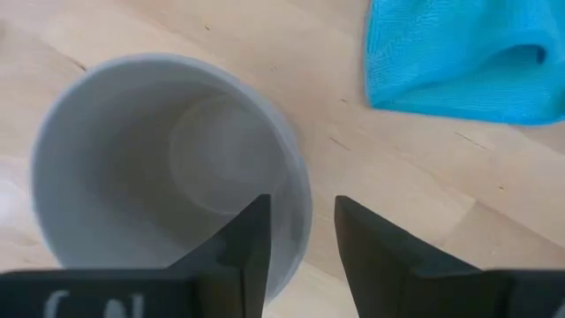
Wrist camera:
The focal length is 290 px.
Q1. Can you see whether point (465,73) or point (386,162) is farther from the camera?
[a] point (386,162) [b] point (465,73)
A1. [a]

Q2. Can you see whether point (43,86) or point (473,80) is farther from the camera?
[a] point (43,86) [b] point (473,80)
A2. [a]

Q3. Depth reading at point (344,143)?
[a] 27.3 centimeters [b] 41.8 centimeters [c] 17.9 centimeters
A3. [c]

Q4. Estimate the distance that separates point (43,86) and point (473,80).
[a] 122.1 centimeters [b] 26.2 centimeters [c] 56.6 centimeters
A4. [b]

